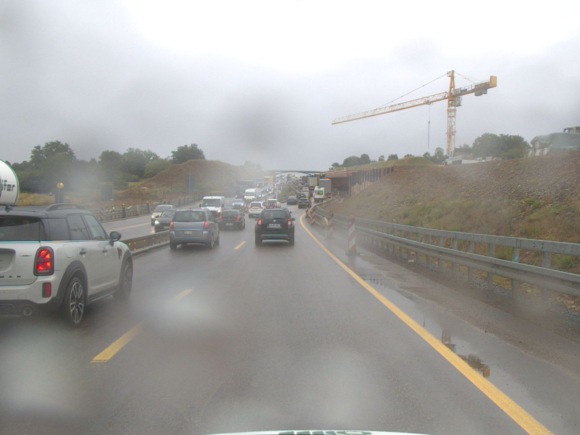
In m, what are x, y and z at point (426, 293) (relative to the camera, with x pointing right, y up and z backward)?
(2.66, -1.41, -11.38)

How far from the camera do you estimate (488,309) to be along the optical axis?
32.3ft

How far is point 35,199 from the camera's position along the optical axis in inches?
269

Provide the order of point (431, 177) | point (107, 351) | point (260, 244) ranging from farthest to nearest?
point (431, 177) → point (260, 244) → point (107, 351)

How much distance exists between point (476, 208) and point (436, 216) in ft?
6.87

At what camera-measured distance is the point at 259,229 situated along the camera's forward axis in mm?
25837

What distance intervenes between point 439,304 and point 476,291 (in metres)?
2.64

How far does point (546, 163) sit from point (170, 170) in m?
19.8

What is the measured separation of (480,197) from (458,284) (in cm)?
2162

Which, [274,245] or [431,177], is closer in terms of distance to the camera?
[274,245]

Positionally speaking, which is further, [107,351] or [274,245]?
[274,245]

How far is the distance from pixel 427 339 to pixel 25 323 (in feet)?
15.6

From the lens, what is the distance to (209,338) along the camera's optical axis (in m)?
7.28

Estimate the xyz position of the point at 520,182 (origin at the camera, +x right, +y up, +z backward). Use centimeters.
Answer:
(1225, 178, -3096)

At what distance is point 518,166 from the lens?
34.7m

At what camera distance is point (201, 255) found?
23.2 m

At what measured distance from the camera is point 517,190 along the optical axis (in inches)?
1189

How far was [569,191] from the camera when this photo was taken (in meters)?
24.9

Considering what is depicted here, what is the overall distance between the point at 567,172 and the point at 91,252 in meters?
24.7

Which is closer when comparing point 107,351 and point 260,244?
point 107,351

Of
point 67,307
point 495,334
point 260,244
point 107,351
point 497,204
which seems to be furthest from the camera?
point 497,204

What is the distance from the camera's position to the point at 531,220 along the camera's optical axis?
2405 centimetres

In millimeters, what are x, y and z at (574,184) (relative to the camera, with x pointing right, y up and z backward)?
(12321, 1351, -25293)
